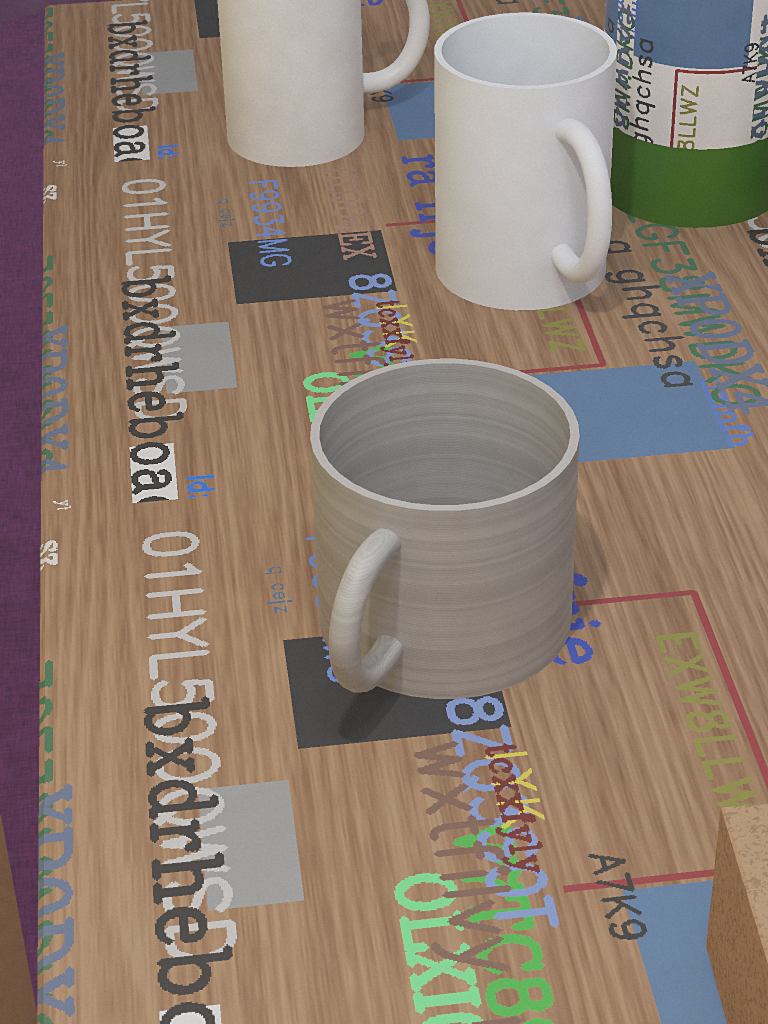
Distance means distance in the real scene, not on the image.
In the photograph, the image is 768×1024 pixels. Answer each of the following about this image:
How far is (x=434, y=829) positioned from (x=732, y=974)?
115 mm

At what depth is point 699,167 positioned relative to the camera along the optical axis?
3.079 ft

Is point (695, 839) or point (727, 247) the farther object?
point (727, 247)

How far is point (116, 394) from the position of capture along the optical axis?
0.854 metres

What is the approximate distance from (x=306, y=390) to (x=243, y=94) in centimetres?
21.4

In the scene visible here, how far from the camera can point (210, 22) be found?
1156mm

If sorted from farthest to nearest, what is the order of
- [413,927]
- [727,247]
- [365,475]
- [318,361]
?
[727,247], [318,361], [365,475], [413,927]

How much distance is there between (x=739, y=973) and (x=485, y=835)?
0.109 metres

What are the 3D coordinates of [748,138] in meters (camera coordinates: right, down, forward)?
(0.164, -0.169, 0.935)

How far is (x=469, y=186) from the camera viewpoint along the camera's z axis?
0.875 metres

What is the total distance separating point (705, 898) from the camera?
625mm

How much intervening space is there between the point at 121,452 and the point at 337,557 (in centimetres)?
16.5

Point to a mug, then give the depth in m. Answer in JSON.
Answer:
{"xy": [444, 564], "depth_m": 0.665}

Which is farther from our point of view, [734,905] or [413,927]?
[413,927]

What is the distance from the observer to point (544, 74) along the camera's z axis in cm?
91.3

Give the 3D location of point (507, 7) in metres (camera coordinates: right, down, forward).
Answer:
(0.069, -0.284, 1.164)

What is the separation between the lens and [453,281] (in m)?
0.911

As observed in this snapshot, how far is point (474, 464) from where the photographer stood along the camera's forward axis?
745mm
